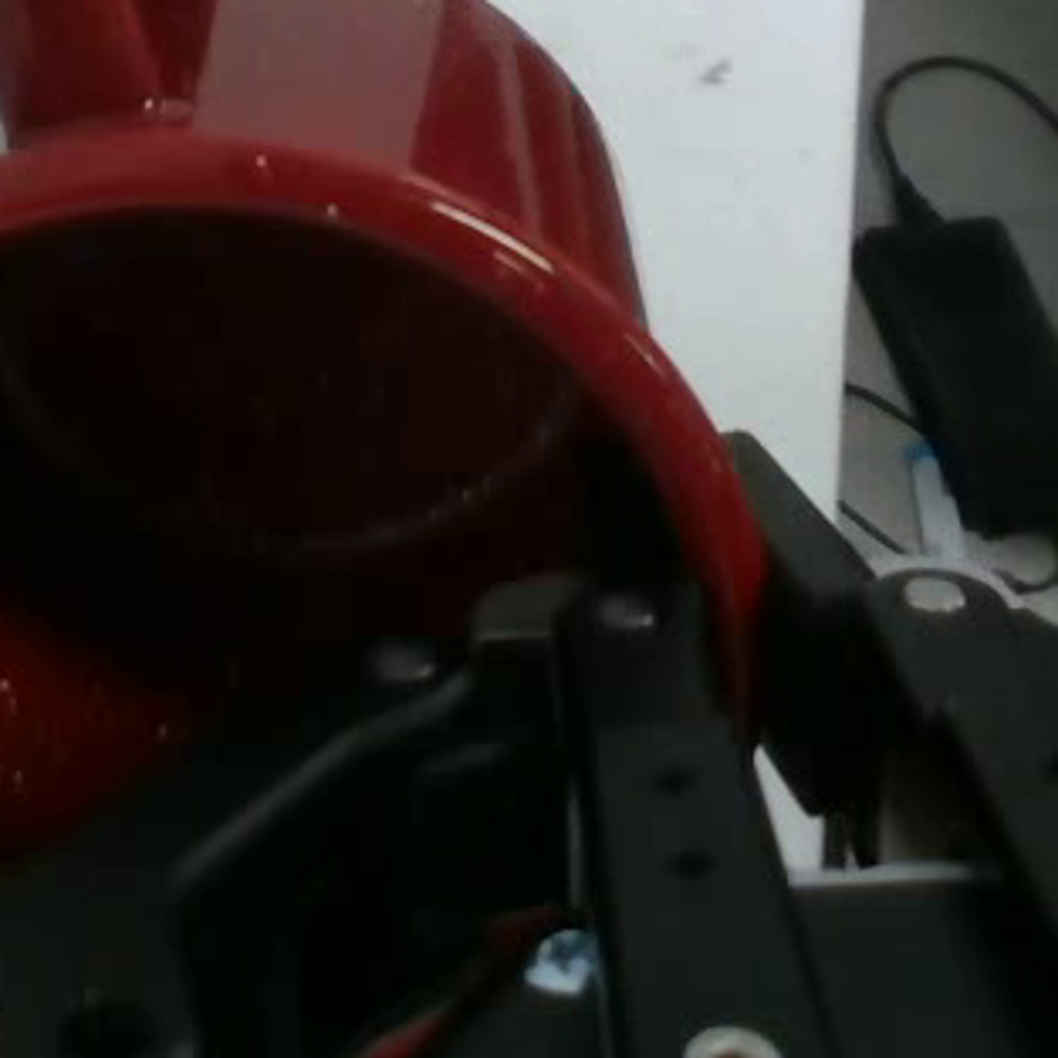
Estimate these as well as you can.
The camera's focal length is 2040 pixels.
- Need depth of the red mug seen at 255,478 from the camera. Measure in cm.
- 23.5 centimetres
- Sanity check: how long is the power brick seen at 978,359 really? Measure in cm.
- 18.9 centimetres
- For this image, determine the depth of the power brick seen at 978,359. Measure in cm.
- 115.6 centimetres
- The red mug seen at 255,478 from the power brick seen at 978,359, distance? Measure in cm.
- 99.0 centimetres
